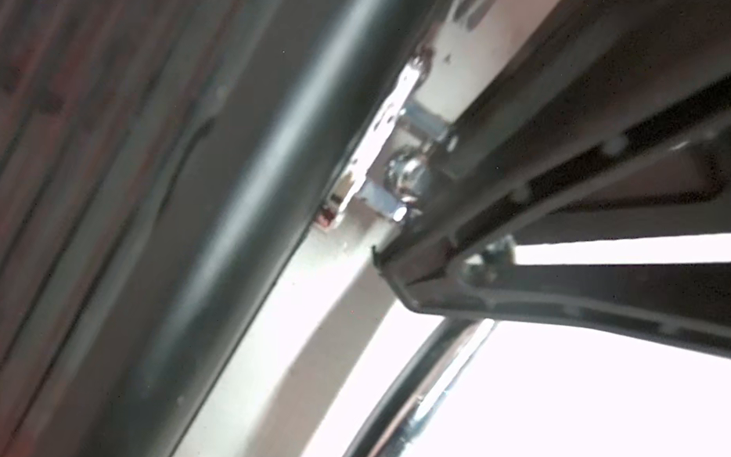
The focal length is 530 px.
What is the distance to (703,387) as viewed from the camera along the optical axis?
14.4 cm

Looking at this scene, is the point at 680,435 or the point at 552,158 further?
the point at 680,435

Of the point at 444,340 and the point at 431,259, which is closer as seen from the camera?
the point at 431,259

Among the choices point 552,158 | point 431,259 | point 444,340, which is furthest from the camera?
point 444,340

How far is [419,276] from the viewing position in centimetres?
10.5

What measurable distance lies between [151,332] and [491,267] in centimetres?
6.3

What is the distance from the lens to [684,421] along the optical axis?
5.67 inches

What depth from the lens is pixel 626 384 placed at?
0.141 metres

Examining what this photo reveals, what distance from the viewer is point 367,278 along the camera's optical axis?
0.129 metres

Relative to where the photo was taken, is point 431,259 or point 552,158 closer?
point 552,158

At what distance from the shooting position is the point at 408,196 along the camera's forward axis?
0.351ft

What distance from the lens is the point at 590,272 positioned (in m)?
0.100

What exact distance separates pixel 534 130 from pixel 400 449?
0.081m

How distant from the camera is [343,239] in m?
0.127

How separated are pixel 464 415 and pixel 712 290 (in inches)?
2.57

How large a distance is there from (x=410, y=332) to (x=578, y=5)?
2.94 inches

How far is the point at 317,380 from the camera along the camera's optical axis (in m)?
0.130

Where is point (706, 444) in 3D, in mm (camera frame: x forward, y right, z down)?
(145, 93, 56)

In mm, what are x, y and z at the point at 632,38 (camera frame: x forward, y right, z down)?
(71, 33, -22)

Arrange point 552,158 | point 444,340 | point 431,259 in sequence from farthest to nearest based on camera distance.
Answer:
point 444,340
point 431,259
point 552,158

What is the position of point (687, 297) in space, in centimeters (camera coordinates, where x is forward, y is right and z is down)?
(9.3, 5.4, 1.2)

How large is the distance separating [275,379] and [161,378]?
5.6 centimetres
